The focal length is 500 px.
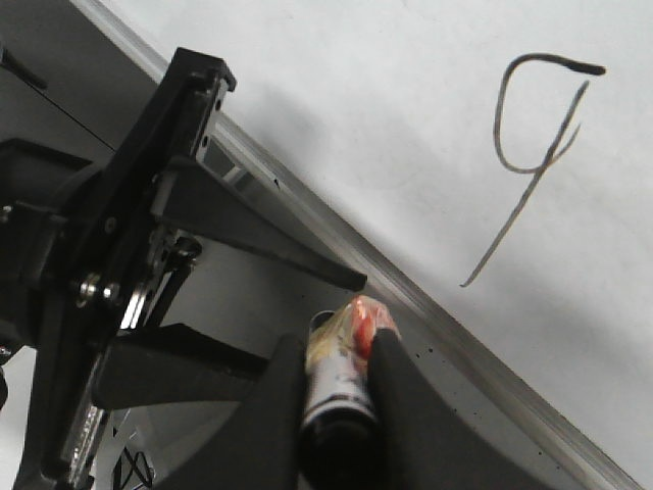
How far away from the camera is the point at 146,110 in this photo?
17.8 cm

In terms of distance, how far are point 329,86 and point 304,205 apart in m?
0.072

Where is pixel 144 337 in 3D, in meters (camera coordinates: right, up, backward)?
(-0.057, -0.032, -0.154)

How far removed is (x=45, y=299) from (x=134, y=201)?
42 millimetres

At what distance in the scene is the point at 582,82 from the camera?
172mm

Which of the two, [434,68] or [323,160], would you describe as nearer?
[434,68]

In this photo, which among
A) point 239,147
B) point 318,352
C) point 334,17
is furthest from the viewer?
point 239,147

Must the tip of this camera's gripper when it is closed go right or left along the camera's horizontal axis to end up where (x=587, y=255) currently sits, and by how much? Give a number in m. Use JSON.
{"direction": "right", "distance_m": 0.096}

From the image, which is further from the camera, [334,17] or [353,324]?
[334,17]

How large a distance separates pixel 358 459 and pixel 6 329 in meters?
0.132

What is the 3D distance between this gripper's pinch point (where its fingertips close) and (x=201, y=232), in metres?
0.067

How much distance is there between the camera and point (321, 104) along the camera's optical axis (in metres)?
0.259

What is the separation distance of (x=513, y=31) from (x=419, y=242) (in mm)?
101

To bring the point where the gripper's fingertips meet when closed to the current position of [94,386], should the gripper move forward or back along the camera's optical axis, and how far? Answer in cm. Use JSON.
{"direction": "forward", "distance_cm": 4.0}

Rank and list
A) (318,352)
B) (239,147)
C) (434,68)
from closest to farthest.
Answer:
(318,352) → (434,68) → (239,147)

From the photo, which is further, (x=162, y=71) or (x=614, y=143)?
(x=162, y=71)

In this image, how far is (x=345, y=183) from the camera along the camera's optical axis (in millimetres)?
265

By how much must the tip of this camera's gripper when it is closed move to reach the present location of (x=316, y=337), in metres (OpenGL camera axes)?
(-0.004, 0.008, 0.001)

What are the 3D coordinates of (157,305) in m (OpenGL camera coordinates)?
(-0.075, -0.031, -0.218)

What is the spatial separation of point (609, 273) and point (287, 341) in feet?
0.454

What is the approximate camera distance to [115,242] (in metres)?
0.174

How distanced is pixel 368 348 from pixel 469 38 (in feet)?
0.469

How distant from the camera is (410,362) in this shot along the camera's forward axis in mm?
94

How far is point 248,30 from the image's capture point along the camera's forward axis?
282 mm

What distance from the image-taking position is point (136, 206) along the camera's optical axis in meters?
0.177

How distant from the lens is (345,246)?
277mm

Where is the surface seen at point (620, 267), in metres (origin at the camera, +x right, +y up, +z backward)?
(0.105, -0.012, -0.183)
